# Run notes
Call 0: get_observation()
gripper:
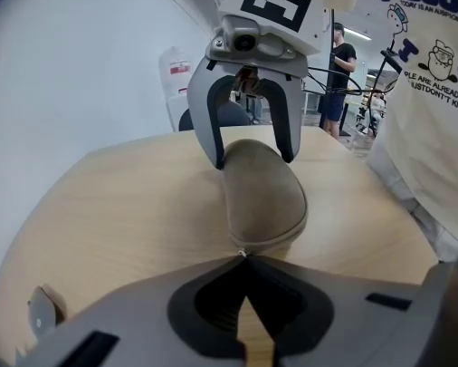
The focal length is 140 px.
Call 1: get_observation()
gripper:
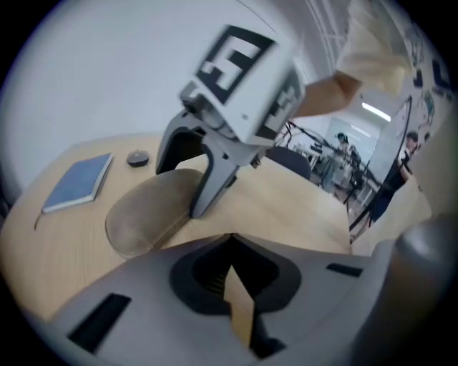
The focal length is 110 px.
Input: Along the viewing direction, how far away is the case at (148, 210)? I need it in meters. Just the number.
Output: 0.101
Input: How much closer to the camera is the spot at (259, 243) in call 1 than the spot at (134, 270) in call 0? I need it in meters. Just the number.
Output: 0.030
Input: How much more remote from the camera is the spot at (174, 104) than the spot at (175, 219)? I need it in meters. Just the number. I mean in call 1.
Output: 0.455
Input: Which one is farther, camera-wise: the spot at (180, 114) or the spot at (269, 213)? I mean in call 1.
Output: spot at (269, 213)
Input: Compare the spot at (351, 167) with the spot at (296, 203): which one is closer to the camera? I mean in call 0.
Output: spot at (296, 203)
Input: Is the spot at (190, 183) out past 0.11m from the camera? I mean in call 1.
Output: yes
